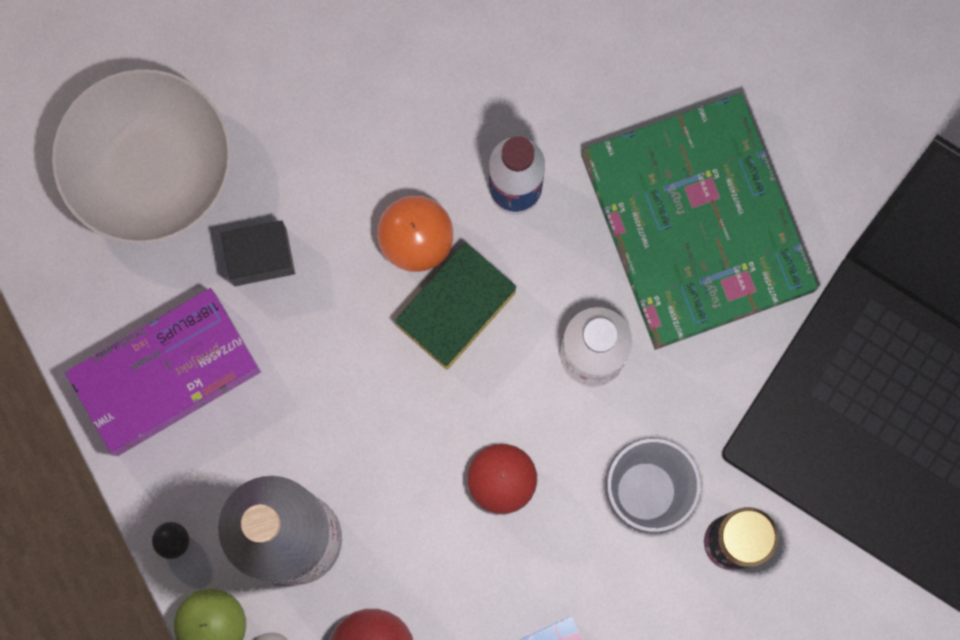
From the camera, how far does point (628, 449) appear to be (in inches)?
71.84

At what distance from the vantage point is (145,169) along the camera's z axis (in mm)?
1960

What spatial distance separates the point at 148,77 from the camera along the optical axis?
1936 mm

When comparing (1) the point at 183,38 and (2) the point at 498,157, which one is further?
(1) the point at 183,38

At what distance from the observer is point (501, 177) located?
1840 millimetres

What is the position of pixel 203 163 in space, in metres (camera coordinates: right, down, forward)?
(-0.270, -0.153, 1.954)

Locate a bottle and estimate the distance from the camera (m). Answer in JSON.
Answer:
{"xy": [279, 531], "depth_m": 1.619}

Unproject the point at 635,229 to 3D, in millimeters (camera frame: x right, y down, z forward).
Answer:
(150, -87, 1923)

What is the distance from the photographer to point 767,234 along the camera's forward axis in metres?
1.922

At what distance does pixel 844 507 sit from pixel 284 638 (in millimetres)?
544

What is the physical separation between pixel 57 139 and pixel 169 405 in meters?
0.280

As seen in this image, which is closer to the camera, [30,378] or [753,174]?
[753,174]

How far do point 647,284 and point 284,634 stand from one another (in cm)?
48.0

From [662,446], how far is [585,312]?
0.142 meters

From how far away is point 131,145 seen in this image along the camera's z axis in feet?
6.442

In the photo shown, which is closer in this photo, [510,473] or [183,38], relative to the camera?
[510,473]

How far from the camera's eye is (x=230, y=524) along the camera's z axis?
165.5 centimetres

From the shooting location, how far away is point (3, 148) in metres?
1.967
